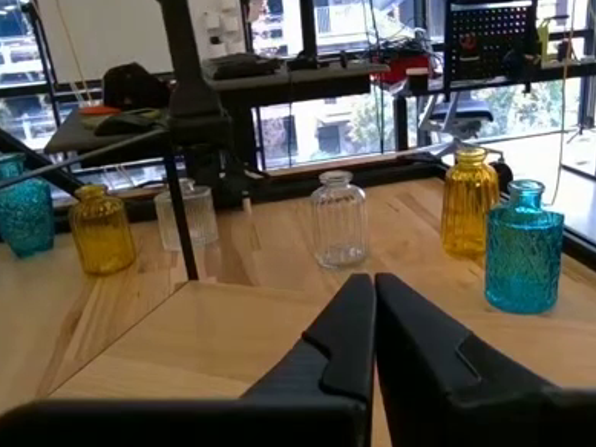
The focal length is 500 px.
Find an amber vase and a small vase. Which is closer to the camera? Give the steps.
Amber vase: pixel (472, 195), depth ≈ 53.2 cm
Small vase: pixel (19, 202), depth ≈ 61.6 cm
Comparison: 53.2 < 61.6
Closer: amber vase
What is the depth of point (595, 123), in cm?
358.7
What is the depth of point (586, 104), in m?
3.565
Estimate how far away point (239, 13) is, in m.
3.187
